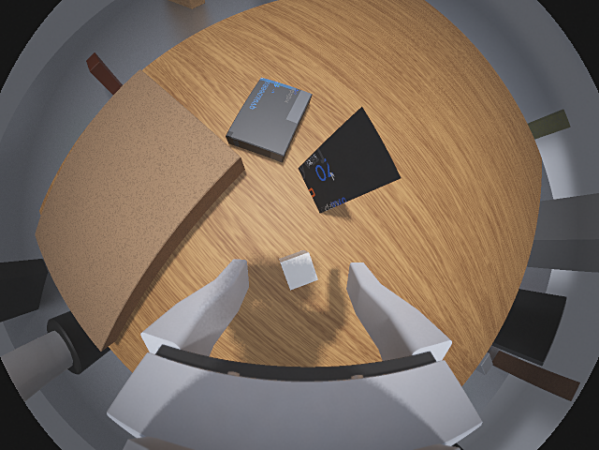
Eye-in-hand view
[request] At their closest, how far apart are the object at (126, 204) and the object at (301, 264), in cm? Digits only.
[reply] 7.5
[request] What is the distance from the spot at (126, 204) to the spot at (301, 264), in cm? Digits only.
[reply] 15.3
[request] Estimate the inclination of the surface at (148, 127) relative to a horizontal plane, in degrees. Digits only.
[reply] 0
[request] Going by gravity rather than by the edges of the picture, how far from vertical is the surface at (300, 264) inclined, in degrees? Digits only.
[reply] 90
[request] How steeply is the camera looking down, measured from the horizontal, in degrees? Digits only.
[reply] 81
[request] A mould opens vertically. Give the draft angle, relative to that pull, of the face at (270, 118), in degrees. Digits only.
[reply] 90
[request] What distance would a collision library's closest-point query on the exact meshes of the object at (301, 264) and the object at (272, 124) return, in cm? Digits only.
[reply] 8.0
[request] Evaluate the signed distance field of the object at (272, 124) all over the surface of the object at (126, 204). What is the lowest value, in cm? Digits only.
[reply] 0.7
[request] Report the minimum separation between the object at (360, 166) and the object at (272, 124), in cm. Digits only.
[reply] 1.5
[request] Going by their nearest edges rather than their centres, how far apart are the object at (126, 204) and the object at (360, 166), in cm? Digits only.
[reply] 4.7
